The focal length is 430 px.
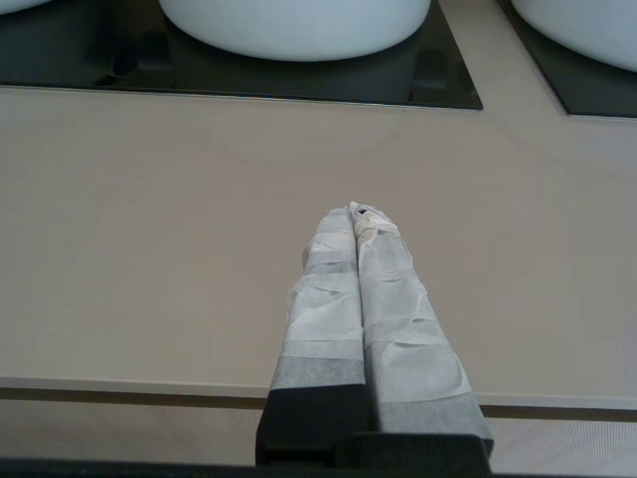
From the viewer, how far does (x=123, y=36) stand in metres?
0.45

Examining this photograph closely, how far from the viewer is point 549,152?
0.37 m

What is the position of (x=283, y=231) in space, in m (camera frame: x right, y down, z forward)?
(-0.025, -0.005, 0.298)

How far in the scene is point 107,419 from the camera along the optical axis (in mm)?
229

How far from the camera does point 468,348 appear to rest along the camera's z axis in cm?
24.8

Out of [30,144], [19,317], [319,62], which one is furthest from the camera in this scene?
[319,62]

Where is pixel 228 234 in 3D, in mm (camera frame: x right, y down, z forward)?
(-62, -3, 294)

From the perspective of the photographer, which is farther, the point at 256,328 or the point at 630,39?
the point at 630,39

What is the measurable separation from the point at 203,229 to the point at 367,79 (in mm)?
233

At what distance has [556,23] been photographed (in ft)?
1.53

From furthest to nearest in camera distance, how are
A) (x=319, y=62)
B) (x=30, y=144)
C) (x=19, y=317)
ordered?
1. (x=319, y=62)
2. (x=30, y=144)
3. (x=19, y=317)

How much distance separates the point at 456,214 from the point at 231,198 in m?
0.17

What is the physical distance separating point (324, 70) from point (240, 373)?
314mm

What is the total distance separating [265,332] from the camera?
0.25 meters

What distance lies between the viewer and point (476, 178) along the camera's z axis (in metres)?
0.34

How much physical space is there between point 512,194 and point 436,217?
70 millimetres

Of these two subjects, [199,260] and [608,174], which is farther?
[608,174]

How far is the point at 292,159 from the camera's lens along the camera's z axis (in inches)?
13.61

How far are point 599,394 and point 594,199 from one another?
164 mm

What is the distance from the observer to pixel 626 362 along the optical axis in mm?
246

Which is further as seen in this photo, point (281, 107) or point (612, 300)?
point (281, 107)

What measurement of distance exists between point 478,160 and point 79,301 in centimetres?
31.1

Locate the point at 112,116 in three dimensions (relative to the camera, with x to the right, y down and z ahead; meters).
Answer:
(-0.179, -0.106, 0.371)
